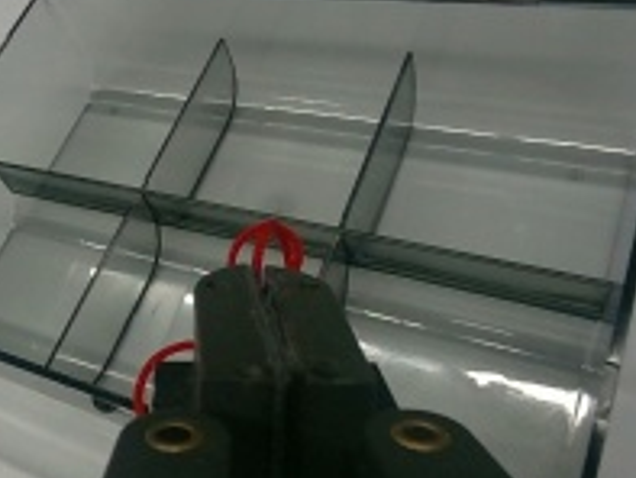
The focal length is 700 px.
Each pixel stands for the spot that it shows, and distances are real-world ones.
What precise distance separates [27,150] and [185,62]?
0.205 ft

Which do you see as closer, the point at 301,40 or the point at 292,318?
the point at 292,318

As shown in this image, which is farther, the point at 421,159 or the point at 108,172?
the point at 108,172

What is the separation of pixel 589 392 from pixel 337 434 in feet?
0.352

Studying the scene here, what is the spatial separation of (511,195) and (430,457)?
0.140m

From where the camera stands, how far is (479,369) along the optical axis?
0.175 meters

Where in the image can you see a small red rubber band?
(263, 240)

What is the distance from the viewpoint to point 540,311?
0.588ft

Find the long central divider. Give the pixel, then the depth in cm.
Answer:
[485, 276], 17.2 cm

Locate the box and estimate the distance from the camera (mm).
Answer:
[288, 169], 218 mm

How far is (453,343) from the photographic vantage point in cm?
17.9

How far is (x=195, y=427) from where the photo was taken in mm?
71

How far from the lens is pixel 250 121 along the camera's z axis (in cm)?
23.0

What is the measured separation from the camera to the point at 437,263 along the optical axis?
0.566 ft

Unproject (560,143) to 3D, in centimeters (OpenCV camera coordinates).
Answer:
(6.4, -2.5, 20.5)

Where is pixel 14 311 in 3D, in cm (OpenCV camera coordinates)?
(-9.5, 2.3, 20.8)

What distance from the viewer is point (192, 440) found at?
6.8 cm

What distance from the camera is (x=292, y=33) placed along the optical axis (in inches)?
8.61

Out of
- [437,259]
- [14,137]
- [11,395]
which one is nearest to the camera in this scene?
[437,259]
